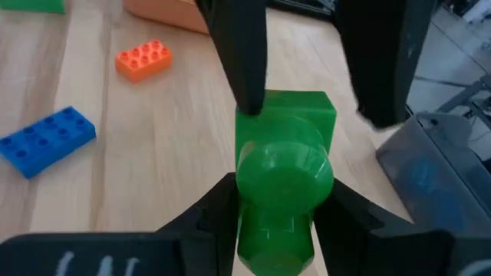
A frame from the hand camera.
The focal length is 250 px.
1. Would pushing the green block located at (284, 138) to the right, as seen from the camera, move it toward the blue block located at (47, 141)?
no
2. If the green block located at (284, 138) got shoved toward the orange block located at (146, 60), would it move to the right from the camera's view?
no
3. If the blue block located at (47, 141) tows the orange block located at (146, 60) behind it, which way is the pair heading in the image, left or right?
left
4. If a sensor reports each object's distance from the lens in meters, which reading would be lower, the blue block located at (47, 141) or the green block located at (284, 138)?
the green block
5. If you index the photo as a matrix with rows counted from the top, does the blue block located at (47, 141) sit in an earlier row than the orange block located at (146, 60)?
no
